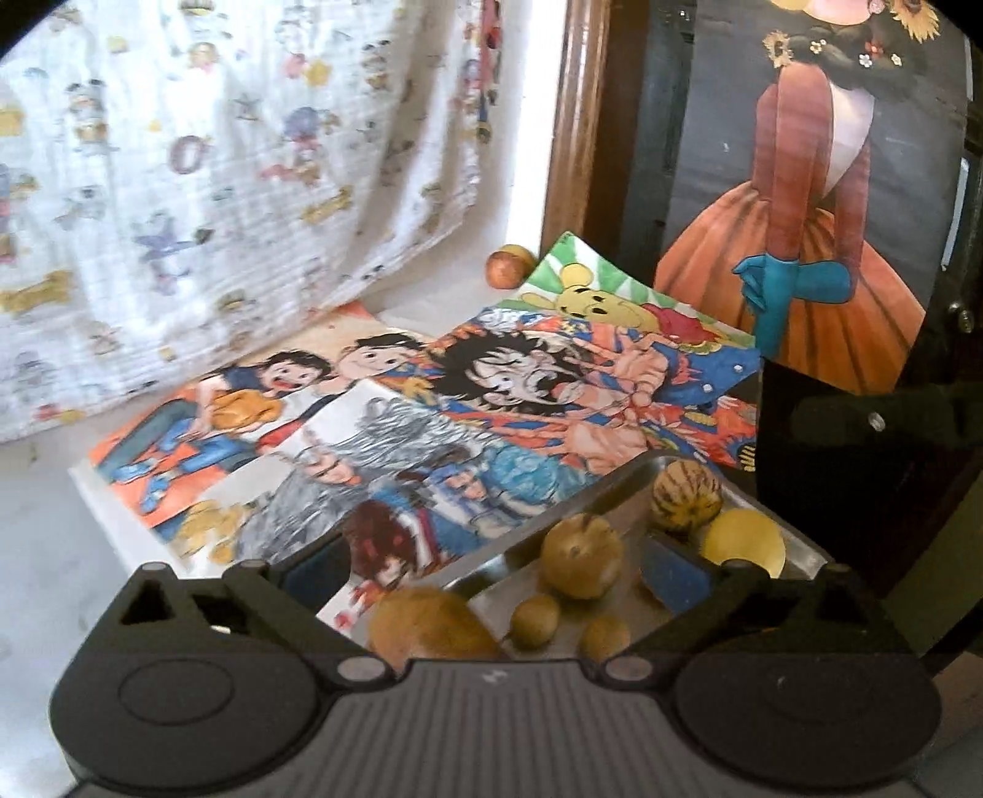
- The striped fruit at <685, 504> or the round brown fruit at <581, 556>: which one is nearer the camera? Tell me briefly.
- The round brown fruit.
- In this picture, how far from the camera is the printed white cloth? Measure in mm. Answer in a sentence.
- It's about 295 mm away.
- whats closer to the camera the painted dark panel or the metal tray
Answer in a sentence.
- The nearer one is the metal tray.
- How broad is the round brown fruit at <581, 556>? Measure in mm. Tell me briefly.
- 49 mm
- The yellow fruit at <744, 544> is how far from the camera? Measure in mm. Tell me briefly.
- Close to 246 mm.
